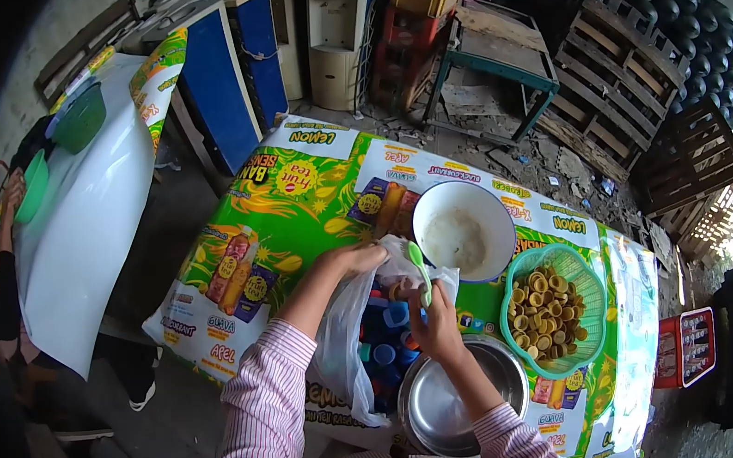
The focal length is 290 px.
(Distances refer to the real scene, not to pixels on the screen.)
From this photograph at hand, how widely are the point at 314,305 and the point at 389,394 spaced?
0.632ft

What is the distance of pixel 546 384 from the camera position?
43.5 centimetres

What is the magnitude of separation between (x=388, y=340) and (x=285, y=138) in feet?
1.800

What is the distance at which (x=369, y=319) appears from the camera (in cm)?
43.2

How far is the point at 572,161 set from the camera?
5.586 ft

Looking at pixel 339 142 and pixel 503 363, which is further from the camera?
pixel 339 142

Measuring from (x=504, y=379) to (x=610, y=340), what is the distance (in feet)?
1.157

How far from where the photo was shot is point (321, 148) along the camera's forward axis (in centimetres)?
68.0

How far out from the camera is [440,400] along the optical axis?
0.426 m

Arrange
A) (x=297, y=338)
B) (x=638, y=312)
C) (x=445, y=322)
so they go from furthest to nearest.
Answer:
(x=638, y=312), (x=445, y=322), (x=297, y=338)

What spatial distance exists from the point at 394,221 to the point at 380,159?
16.6 cm

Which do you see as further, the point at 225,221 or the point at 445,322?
the point at 225,221

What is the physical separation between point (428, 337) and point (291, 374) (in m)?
0.179

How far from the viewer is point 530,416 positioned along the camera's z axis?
0.411 metres

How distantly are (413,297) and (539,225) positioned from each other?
0.423 meters

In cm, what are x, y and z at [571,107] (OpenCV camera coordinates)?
(149.8, -96.8, 160.1)

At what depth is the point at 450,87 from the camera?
1.955 metres

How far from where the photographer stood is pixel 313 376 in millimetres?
455

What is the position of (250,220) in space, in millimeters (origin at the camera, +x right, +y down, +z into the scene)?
(-257, -22, 591)

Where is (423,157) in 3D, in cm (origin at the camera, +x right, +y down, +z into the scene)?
(13.5, -17.7, 67.3)

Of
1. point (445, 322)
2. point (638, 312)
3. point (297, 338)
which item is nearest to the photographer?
point (297, 338)

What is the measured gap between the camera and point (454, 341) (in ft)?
1.116

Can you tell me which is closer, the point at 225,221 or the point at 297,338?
the point at 297,338
